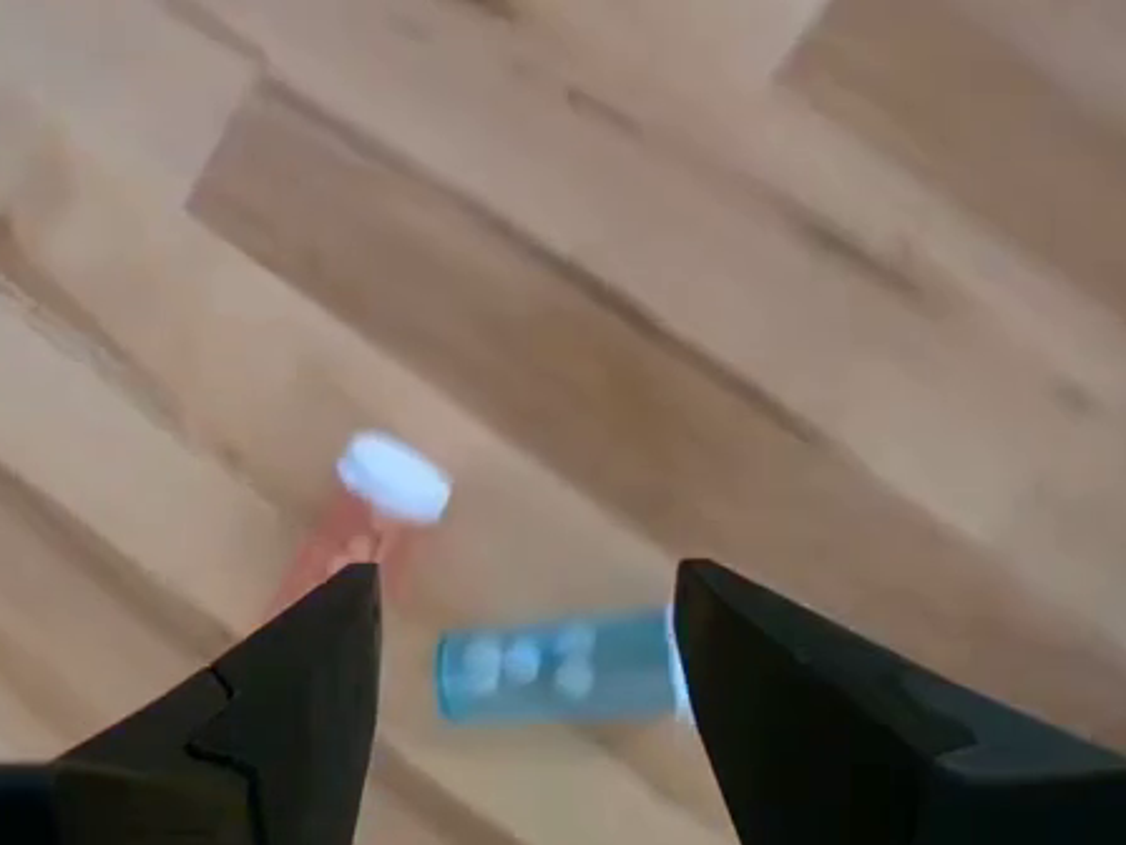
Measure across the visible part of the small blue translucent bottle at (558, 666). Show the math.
Actual size: about 2.5 cm
Endpoints: (553, 622), (564, 719)
Size in the image = sqrt((564 - 553)^2 + (719 - 622)^2) = 98 px
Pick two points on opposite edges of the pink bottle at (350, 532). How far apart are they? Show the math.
Actual size: about 2.4 cm
Endpoints: (320, 518), (404, 558)
Size in the image = sqrt((404 - 320)^2 + (558 - 518)^2) = 93 px
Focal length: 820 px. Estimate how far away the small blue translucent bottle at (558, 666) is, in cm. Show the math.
Depth = focal length * actual size / size in the image = 820 * 2.5 / 98 = 20.9 cm
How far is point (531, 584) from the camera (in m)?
0.206
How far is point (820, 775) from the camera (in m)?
0.072
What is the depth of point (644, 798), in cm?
21.2
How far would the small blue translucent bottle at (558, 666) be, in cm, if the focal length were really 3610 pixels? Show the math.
Depth = focal length * actual size / size in the image = 3610 * 2.5 / 98 = 92.1 cm
